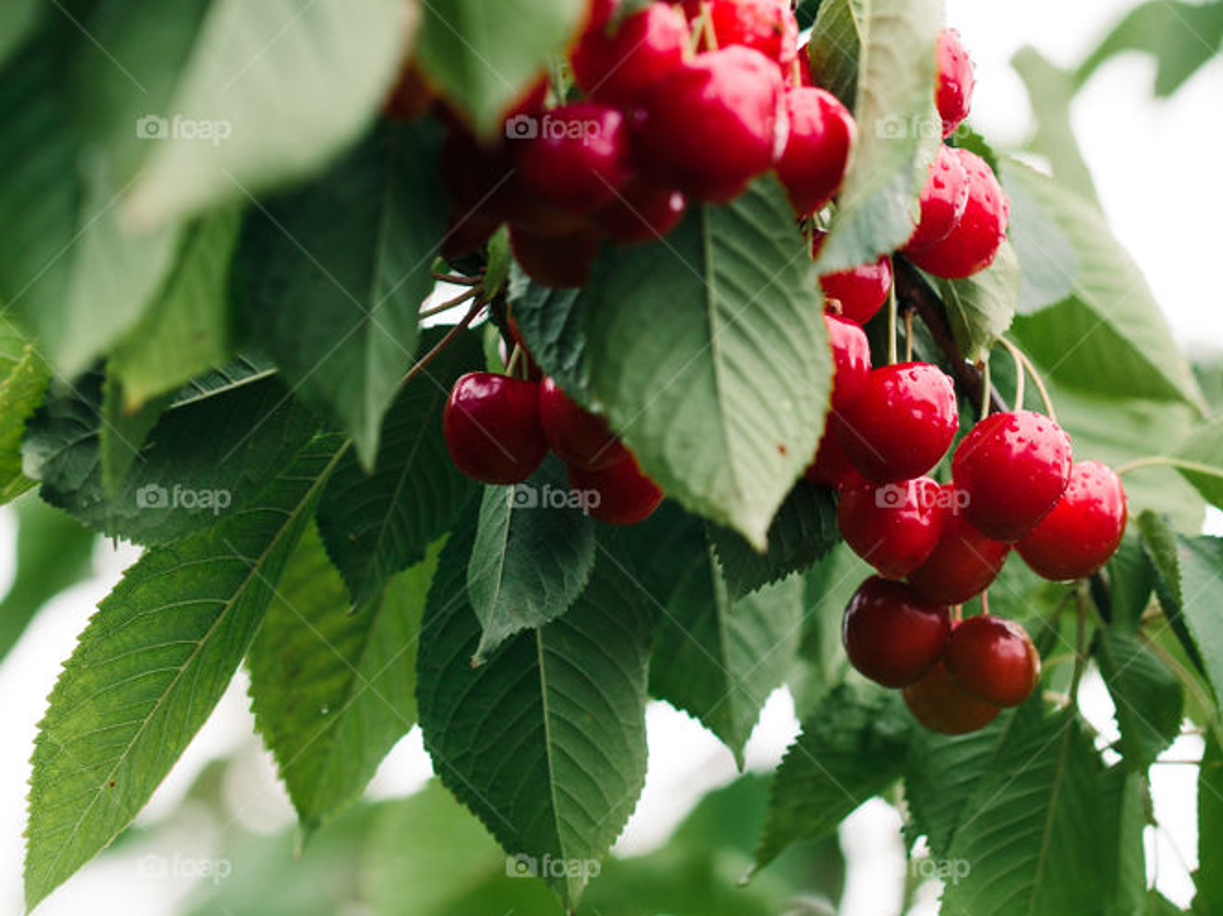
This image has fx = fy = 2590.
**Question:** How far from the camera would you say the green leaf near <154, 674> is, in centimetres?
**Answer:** 50.7 cm

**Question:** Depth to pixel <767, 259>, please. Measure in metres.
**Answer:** 0.401 m

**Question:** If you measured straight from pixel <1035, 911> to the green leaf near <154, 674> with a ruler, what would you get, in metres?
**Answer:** 0.185 m

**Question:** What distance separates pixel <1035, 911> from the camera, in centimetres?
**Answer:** 53.7 cm

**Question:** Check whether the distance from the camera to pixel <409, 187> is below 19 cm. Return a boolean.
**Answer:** false

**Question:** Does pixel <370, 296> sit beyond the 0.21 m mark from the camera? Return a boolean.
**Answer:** true

